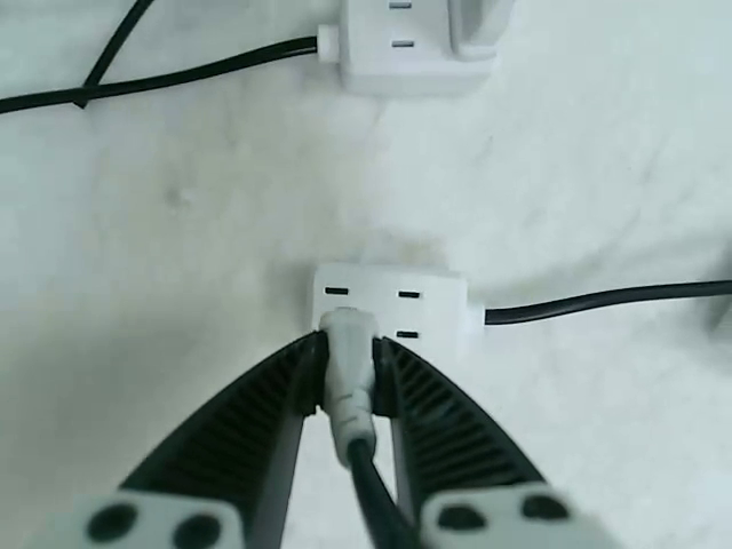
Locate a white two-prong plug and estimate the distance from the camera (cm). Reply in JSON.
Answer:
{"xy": [345, 361], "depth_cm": 12.3}

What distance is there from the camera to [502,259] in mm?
176

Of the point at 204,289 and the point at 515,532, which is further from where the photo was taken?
the point at 204,289

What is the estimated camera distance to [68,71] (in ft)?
0.551

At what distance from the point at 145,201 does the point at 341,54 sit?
0.079 m

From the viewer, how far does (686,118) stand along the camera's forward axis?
7.02 inches

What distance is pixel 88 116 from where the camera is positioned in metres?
0.168

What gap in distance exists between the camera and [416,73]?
6.56 inches

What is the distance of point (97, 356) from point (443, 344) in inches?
4.36

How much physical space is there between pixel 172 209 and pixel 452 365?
104 millimetres

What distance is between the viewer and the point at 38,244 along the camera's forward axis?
0.546 ft

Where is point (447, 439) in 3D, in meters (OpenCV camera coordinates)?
(0.016, 0.031, 0.094)

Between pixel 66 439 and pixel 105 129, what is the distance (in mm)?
100

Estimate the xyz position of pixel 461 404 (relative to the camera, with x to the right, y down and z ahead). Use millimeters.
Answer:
(20, 28, 104)

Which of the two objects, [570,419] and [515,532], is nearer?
[515,532]

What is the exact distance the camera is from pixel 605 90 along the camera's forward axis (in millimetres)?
176

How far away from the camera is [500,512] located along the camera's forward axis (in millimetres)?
75

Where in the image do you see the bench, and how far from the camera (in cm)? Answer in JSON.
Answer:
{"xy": [172, 230], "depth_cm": 16.9}

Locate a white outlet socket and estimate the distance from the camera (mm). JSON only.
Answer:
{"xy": [396, 299], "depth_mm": 164}

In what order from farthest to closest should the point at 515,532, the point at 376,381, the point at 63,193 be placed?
the point at 63,193, the point at 376,381, the point at 515,532
